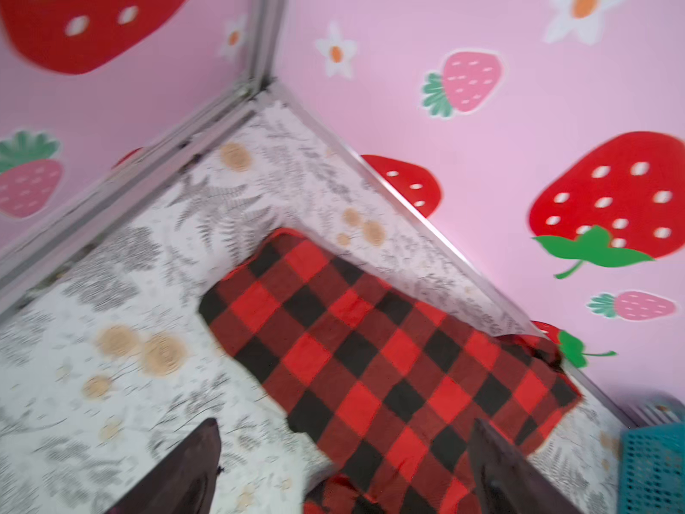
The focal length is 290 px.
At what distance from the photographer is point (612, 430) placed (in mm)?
524

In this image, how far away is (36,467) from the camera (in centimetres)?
23.0

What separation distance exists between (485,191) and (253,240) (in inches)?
13.07

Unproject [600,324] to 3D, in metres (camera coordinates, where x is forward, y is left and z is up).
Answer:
(0.468, -0.433, -0.106)

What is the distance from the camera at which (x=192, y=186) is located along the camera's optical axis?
35.2cm

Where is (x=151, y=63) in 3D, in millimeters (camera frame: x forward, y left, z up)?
(324, 207, 197)

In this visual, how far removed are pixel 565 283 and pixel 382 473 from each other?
0.39 metres

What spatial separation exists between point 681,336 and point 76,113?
2.656 feet

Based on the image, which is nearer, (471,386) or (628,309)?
(471,386)

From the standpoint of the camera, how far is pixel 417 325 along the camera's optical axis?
363 mm

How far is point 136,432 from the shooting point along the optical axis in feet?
0.85

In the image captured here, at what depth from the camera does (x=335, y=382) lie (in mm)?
315

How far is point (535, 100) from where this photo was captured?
31.6cm

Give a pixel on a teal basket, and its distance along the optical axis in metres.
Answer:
(653, 467), 0.451 metres

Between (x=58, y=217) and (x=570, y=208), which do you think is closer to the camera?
(x=58, y=217)

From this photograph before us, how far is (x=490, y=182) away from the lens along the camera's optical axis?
0.40 meters

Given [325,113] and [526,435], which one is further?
[325,113]

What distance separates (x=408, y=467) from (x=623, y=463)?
0.48 metres
